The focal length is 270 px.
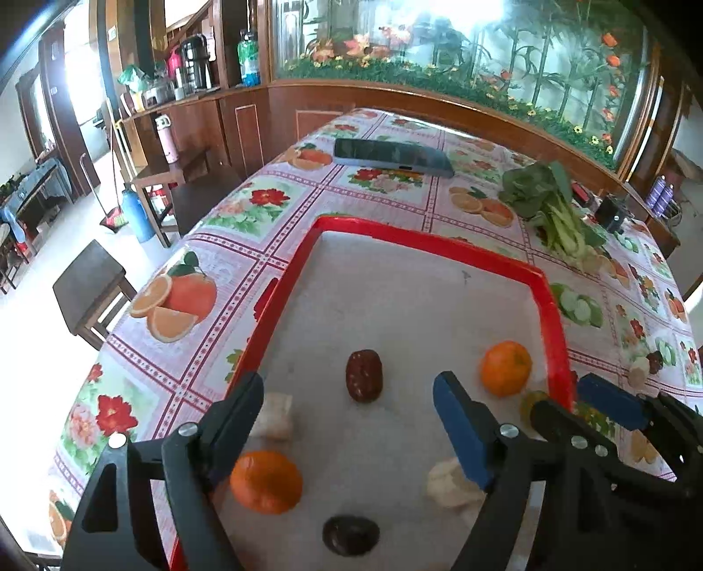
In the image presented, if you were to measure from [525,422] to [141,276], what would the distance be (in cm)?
160.4

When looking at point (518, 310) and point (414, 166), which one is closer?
point (518, 310)

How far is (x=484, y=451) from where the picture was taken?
6.4 centimetres

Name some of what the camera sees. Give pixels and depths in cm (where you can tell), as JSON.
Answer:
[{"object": "pale peeled chunk", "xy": [448, 485]}, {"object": "dark date", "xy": [350, 533], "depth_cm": 9.1}, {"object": "reddish-brown date", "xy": [363, 375], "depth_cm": 14.5}, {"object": "red tray", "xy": [422, 239], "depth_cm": 20.0}]

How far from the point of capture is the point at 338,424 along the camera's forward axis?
14.3 centimetres

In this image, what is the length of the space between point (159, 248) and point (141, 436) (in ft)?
5.042

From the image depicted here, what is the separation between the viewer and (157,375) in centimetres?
14.4

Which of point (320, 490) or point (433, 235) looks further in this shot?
point (433, 235)

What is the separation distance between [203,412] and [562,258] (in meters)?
0.378

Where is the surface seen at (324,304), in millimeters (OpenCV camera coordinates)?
(-16, 1, 189)

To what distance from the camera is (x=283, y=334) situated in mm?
171

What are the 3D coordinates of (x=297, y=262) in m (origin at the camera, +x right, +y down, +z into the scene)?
(-0.034, -0.028, 0.184)

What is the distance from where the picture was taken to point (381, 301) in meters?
0.193

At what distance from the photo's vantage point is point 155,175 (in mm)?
919

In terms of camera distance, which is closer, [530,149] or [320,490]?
[320,490]

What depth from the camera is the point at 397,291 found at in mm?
199

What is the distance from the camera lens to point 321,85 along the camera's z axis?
0.875 metres

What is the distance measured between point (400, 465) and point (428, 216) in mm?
230
